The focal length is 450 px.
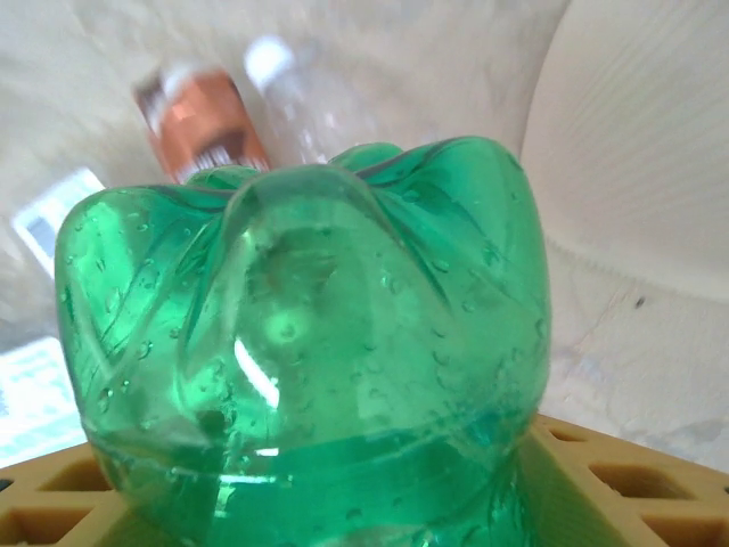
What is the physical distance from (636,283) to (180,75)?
0.988 feet

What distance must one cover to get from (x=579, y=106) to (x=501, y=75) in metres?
0.056

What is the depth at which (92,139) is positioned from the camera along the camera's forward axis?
0.301 meters

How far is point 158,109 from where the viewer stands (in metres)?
0.240

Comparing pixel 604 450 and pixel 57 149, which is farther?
pixel 57 149

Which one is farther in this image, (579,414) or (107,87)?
(107,87)

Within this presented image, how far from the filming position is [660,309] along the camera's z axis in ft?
0.943

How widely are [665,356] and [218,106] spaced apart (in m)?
0.311

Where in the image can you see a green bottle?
(308, 331)

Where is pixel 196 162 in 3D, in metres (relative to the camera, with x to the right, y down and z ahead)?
(-0.088, -0.058, 0.238)

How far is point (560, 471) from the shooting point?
69mm

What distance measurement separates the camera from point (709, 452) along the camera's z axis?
27.7cm

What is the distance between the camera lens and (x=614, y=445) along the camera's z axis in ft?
0.248

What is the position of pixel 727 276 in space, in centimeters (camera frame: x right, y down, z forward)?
(23.4, 0.4, 28.5)

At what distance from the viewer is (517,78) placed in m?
0.307

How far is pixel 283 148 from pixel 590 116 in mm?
204

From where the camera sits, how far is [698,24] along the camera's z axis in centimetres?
30.1

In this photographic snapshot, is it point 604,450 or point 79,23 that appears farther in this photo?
point 79,23
